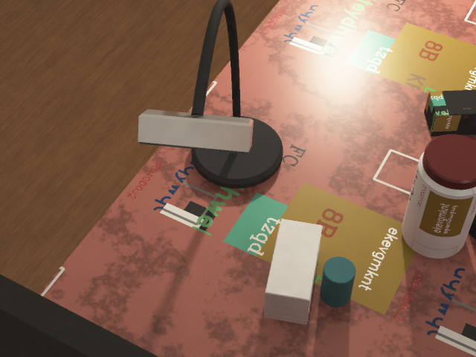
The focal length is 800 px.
The camera depth at the block @ (292, 271) is 86.8 centimetres.
When pixel (148, 149) and the cylinder @ (337, 281) are compared by camera distance, the farther is pixel (148, 149).
From the viewpoint of this photo, the jar @ (442, 197) is 85.2 centimetres away.
Straight-line distance, the cylinder @ (337, 281) to the block @ (292, 271): 4.9 centimetres.
The distance from the camera to pixel (312, 216) is 98.2 centimetres.
The estimated depth of pixel (363, 356) from the camera is 86.2 centimetres.
The range from the camera to pixel (357, 120) is 108.6 centimetres.
Pixel (362, 322) appears at a camera distance of 88.9 centimetres.
